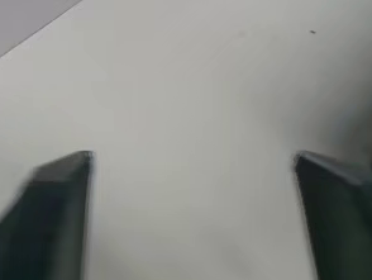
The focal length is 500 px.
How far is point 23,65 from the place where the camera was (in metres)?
0.23

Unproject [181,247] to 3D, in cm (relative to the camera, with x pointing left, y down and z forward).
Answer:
(0.2, 3.6, 16.6)

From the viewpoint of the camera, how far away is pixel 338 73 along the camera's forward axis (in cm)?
21.3

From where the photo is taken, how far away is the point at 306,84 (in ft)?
0.69

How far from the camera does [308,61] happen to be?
0.711 ft

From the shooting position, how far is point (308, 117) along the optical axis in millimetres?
200

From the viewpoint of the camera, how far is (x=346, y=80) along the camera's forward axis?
0.692 ft

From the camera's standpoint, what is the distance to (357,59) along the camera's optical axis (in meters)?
0.22

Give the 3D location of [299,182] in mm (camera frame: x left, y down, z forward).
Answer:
(-23, 9, 103)

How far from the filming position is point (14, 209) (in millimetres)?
71

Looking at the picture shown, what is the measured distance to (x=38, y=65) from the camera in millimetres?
229
